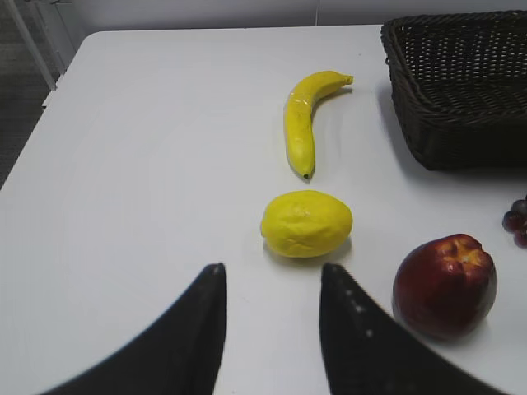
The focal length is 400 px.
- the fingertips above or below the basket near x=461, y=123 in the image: Below
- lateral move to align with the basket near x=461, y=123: Right: 0.171 metres
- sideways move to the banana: Right: 0.040 metres
